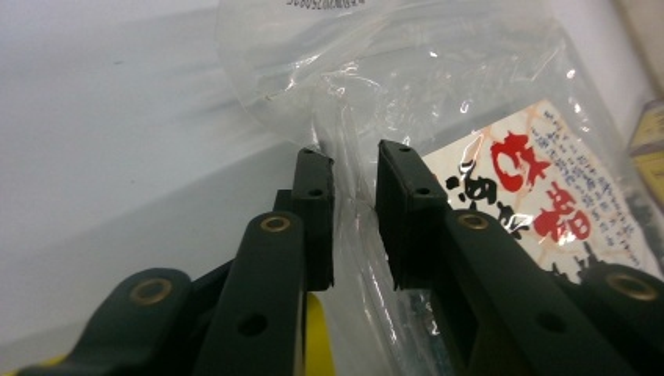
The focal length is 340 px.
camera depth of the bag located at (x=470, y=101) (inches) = 5.9
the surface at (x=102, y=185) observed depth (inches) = 3.5
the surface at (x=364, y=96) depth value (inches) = 4.8
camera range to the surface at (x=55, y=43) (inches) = 3.5
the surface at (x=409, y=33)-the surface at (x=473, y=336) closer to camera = surface at (x=473, y=336)
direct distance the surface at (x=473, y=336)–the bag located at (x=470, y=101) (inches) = 4.6
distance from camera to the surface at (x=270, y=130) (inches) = 4.4
